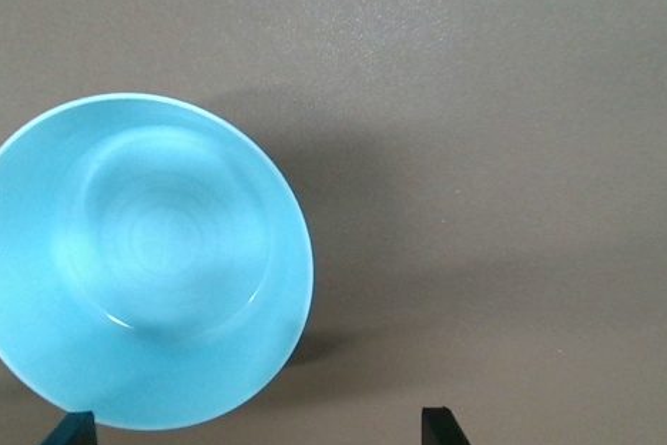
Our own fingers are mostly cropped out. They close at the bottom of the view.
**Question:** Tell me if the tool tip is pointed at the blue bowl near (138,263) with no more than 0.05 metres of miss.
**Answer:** No.

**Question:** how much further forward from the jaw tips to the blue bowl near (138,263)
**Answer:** 7.5 centimetres forward.

